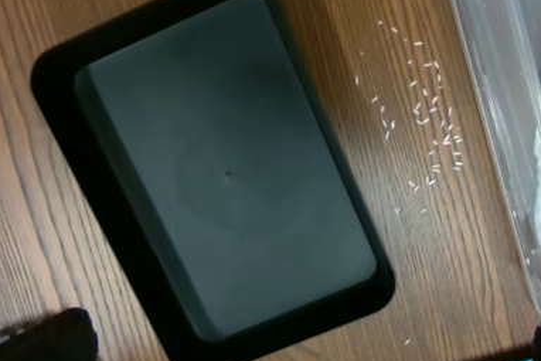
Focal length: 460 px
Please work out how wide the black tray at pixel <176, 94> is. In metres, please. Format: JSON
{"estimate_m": 0.192}
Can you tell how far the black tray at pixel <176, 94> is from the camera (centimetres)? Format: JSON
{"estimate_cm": 36.4}
